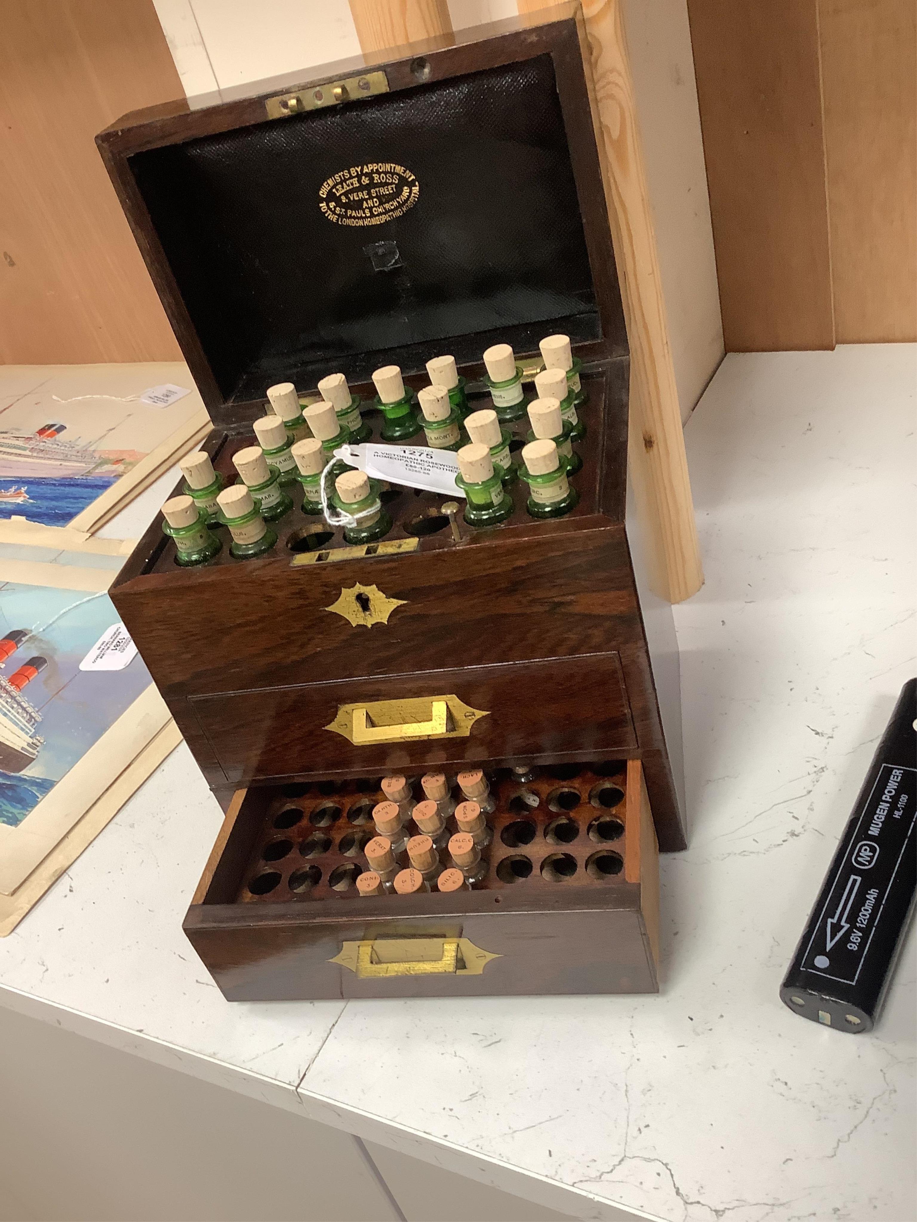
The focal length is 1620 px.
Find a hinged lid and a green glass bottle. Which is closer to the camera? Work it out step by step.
Hinged lid: at (377, 214), depth ≈ 66.8 cm
Green glass bottle: at (482, 487), depth ≈ 56.0 cm
Comparison: 56.0 < 66.8
Closer to the camera: green glass bottle
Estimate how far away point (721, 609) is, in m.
0.747
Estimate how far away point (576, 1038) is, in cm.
58.0
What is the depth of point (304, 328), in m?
0.708
